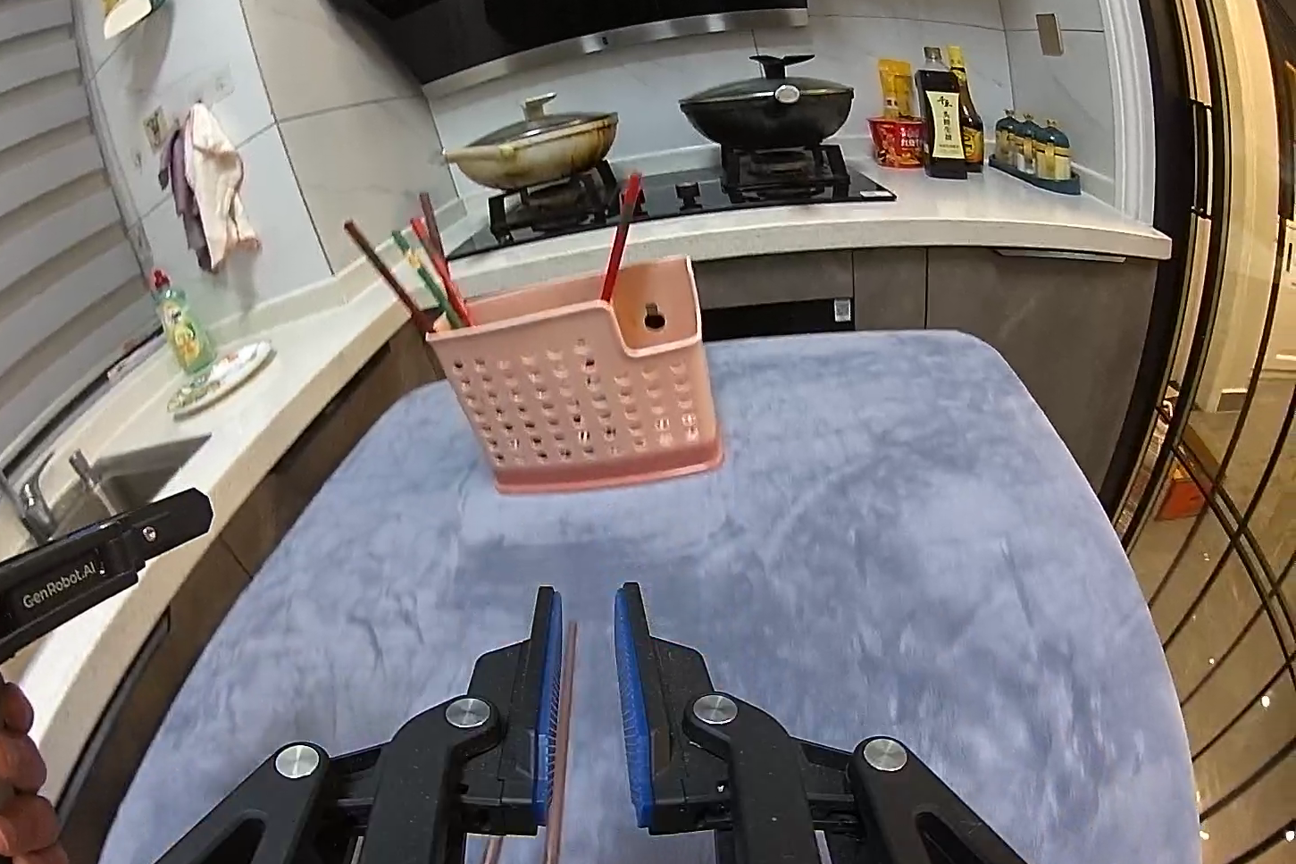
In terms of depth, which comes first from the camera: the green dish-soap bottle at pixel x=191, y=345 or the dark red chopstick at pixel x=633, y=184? That's the dark red chopstick.
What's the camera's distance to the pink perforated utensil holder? Somewhere near 37.1 cm.
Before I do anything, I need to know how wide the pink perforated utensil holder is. I'd say 17.7 cm.
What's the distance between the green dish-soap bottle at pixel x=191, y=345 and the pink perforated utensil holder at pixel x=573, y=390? Looks like 90.4 cm.
